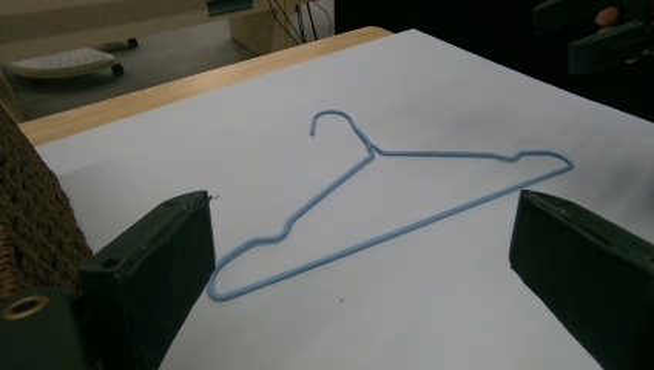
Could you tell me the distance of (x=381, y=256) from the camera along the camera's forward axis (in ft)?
0.889

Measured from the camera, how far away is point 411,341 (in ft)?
0.732

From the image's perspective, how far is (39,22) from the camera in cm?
104.3

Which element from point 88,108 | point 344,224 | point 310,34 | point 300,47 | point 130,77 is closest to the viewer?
point 344,224

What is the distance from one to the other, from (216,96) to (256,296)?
28.9 cm

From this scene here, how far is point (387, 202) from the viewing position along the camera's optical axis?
31.5 cm

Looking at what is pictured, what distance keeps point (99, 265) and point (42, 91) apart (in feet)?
6.189

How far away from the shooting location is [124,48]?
1794 millimetres

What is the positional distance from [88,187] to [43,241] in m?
0.164

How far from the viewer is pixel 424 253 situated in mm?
275

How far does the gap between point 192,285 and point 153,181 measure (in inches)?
10.74

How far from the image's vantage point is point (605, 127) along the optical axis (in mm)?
429

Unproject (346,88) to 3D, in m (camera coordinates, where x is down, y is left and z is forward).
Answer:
(-0.134, -0.029, 0.467)

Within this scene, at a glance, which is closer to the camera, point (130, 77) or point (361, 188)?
point (361, 188)

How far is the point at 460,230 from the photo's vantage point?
11.61 inches

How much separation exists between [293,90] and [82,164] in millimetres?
259

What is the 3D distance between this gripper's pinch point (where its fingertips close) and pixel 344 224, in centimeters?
18.4

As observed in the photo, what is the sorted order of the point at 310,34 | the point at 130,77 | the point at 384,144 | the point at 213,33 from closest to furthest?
1. the point at 384,144
2. the point at 130,77
3. the point at 310,34
4. the point at 213,33

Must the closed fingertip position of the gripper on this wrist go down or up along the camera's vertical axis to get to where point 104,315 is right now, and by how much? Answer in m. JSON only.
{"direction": "down", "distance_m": 0.017}

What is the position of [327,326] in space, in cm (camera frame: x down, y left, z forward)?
(9.7, -0.2, 22.8)

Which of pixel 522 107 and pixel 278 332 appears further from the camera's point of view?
pixel 522 107

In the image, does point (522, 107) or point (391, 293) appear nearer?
point (391, 293)

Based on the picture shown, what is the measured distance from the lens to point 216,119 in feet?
1.303

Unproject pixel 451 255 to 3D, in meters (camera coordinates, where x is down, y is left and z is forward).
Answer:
(0.059, -0.104, 0.275)

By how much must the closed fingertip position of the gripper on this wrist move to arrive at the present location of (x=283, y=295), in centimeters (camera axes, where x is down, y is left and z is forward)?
(7.4, 4.2, 13.0)

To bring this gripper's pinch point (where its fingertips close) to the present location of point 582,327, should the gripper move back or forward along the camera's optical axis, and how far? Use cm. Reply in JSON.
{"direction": "back", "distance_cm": 4.2}

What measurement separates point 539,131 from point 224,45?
1.836 metres
